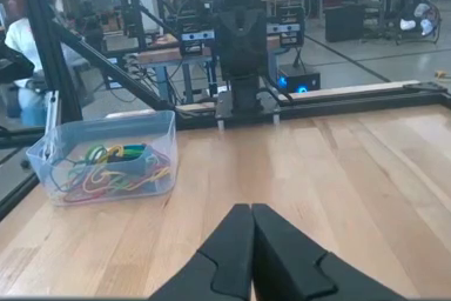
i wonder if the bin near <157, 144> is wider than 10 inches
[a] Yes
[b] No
b
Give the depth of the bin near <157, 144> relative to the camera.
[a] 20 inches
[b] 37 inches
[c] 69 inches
a
